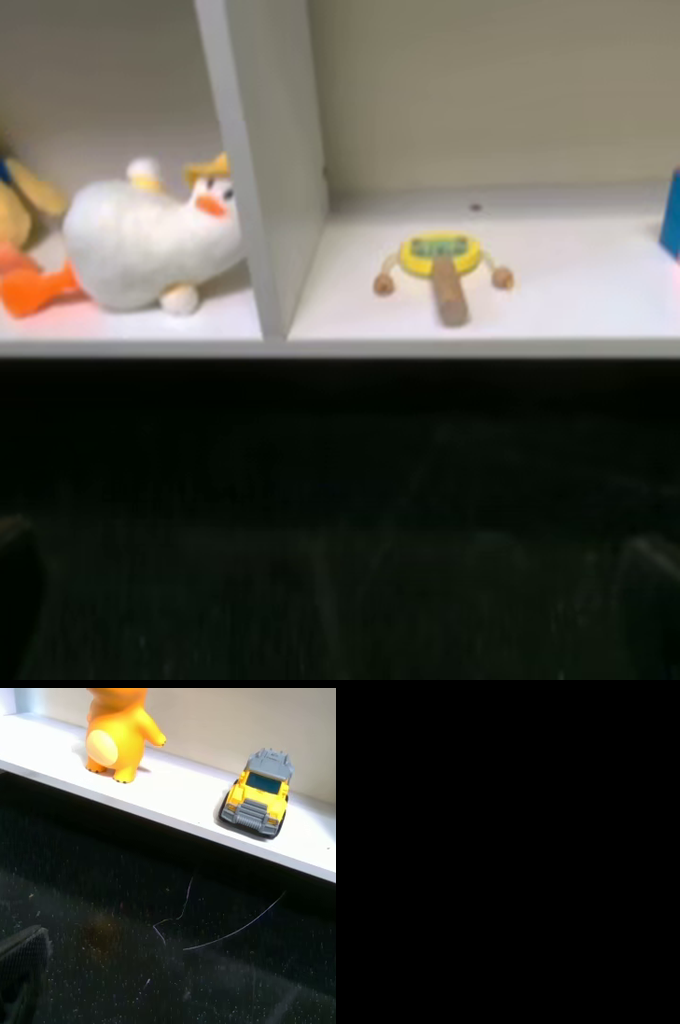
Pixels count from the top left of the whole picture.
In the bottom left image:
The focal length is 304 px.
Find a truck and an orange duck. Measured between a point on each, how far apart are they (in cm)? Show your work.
Truck: pixel (258, 790), depth ≈ 29.5 cm
Orange duck: pixel (114, 734), depth ≈ 31.4 cm
Offset across the image ≈ 15.8 cm
Depth offset = 31.4 - 29.5 = 1.9 cm
Straight-line distance = √(offset across the image² + depth offset²) = √(15.8² + 1.9²) = 15.9 cm
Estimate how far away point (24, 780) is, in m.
0.498
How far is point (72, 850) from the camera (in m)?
0.380
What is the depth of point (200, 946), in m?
0.297
